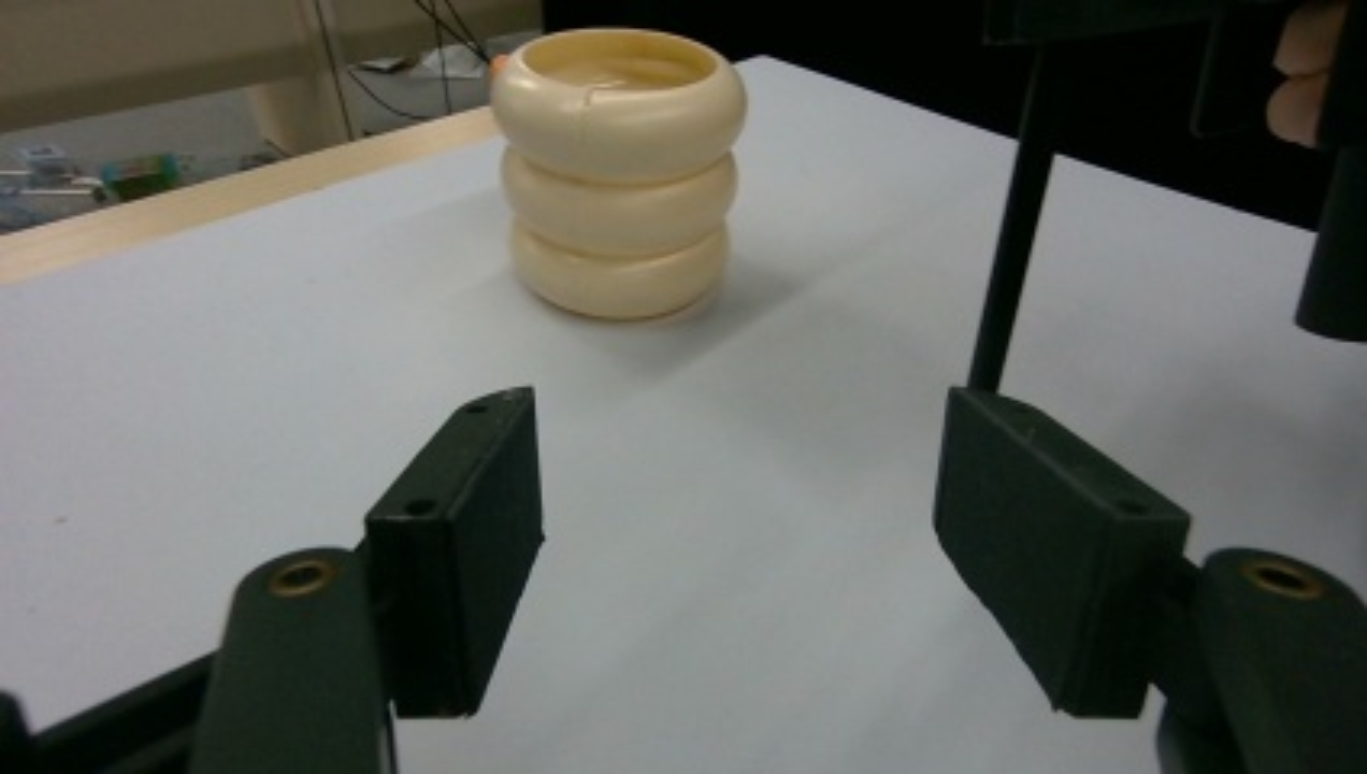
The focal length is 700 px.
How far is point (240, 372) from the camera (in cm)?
27.7
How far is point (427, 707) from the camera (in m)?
0.075
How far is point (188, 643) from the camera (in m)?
0.194
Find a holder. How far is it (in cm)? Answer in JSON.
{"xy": [620, 159], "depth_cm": 25.6}
